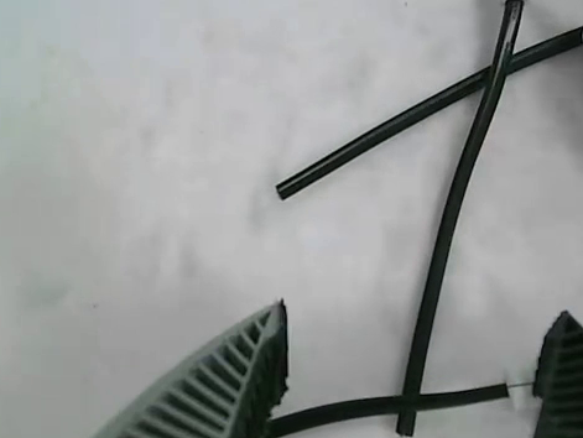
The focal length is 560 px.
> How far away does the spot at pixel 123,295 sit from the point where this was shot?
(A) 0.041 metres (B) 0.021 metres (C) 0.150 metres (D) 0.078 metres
(C) 0.150 metres
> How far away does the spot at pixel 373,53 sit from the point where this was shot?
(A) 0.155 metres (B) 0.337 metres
(A) 0.155 metres
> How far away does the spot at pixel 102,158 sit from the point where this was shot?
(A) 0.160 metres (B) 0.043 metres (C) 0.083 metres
(A) 0.160 metres
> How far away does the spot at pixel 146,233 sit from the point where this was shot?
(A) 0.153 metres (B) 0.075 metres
(A) 0.153 metres
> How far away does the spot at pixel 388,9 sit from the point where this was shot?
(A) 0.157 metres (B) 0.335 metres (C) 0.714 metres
(A) 0.157 metres
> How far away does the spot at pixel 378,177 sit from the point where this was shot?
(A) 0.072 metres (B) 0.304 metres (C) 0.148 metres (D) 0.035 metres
(C) 0.148 metres
